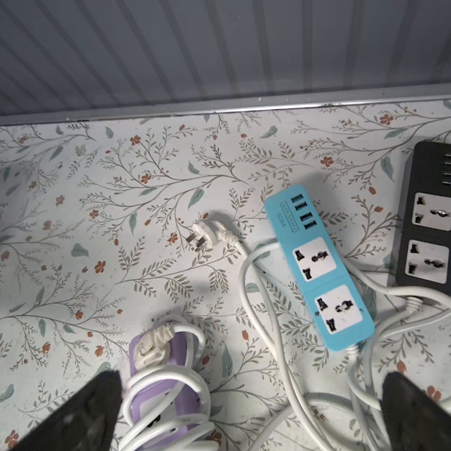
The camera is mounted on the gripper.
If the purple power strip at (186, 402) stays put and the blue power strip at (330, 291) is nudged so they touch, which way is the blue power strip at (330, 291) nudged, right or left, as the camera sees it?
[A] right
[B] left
[B]
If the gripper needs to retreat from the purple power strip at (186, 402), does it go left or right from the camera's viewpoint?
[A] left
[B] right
[B]
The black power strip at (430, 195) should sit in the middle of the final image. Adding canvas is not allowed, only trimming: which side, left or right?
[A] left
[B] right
[A]
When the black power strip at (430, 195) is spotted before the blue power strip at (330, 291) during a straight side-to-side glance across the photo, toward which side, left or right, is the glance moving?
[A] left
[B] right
[A]
